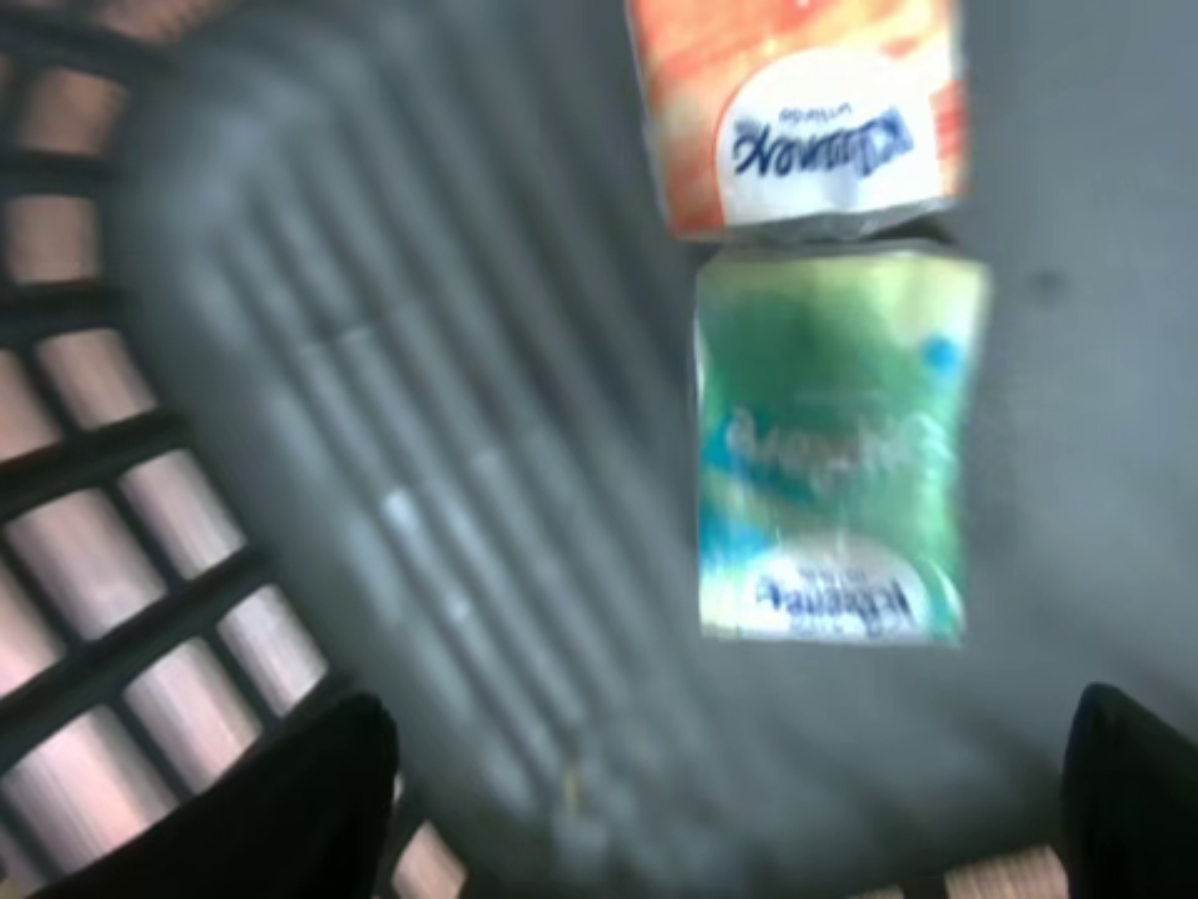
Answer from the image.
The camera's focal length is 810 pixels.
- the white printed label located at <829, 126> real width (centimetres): 2.5
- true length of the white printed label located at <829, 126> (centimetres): 3.5
